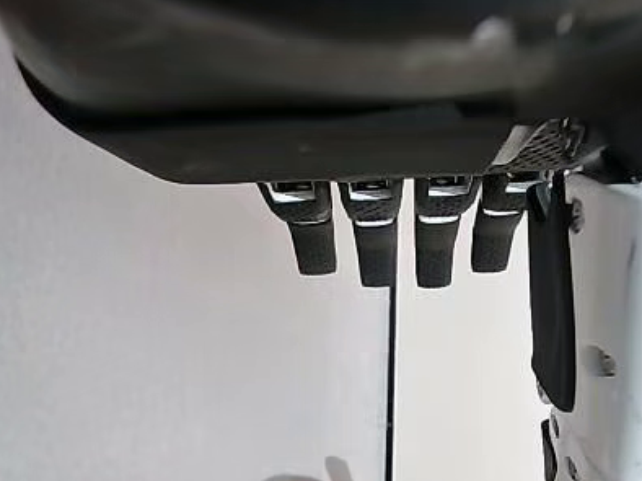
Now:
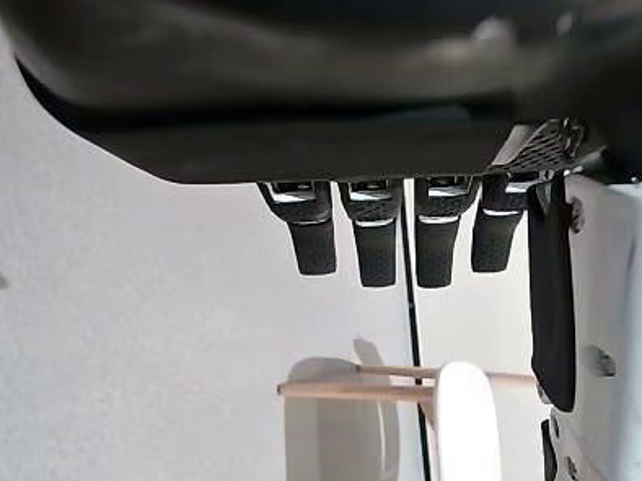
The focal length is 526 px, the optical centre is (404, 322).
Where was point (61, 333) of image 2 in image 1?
[24, 440]
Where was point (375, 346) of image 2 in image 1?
[348, 466]
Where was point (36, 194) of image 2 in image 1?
[35, 297]
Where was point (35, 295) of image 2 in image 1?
[7, 399]
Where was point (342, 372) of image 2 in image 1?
out of view
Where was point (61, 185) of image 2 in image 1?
[62, 289]
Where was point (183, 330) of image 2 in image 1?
[152, 442]
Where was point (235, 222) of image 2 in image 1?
[227, 334]
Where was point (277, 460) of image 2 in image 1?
out of view
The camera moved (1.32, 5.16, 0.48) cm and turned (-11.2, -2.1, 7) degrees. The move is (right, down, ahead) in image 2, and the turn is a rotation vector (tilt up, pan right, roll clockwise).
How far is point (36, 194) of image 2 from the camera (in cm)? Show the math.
Match in image 1: (35, 297)
Lens distortion: small
Without the rotation = (35, 297) rotated by (11.2, 2.1, -7) degrees = (50, 238)
Parallax in y = 238 - 194 = 44 px
Pixels from centre = 238 - 322 = -84 px
Depth = (focal length * move down - pixels from centre * move ahead) / parallax = (526 * 5.16 - (-84) * 0.48) / 44 = (2714.16 - (-40.32)) / 44 = 2754.48 / 44 = 62.6 cm
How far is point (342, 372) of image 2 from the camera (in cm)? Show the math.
Match in image 1: out of view, so can't triangulate
Depth: about 125.0 cm
